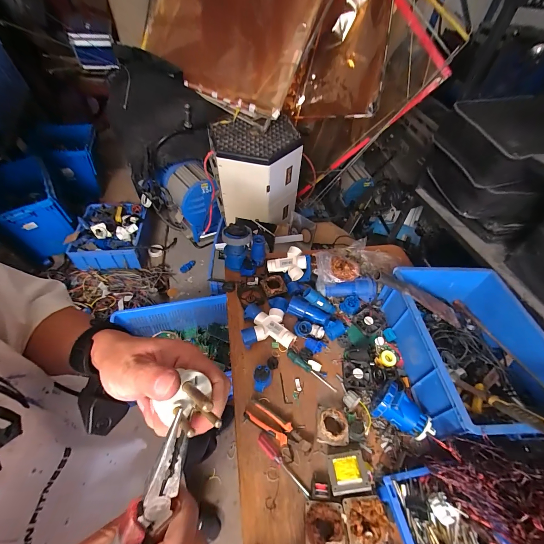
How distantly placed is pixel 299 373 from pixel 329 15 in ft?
5.724

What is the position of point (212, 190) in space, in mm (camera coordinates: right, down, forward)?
(-403, -553, 1812)

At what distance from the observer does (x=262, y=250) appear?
1.044 m

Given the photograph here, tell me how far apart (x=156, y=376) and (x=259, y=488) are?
64.8 cm

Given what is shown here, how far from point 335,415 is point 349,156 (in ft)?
4.987

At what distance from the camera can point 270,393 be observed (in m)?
0.786

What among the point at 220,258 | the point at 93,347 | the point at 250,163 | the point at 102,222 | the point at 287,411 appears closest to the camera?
the point at 93,347

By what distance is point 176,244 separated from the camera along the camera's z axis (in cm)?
205.8

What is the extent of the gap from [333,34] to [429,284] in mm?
1425

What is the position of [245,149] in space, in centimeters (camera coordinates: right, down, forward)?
(-12.9, -60.7, 132.3)

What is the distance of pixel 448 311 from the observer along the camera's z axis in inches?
35.16

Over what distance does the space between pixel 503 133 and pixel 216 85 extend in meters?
1.493

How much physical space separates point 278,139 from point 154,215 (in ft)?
4.348

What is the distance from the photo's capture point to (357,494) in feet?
1.995

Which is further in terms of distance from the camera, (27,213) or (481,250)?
(27,213)

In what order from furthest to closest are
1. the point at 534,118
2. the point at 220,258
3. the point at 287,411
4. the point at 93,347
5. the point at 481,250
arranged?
1. the point at 220,258
2. the point at 481,250
3. the point at 534,118
4. the point at 287,411
5. the point at 93,347

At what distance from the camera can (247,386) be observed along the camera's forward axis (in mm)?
788

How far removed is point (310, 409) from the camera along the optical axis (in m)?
0.760

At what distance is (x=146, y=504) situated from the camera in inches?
6.21

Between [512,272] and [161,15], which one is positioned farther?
[161,15]

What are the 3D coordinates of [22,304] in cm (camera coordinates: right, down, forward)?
(-28.6, 3.7, 30.7)

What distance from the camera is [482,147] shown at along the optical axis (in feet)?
2.836

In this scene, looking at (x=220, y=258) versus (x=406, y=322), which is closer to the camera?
(x=406, y=322)
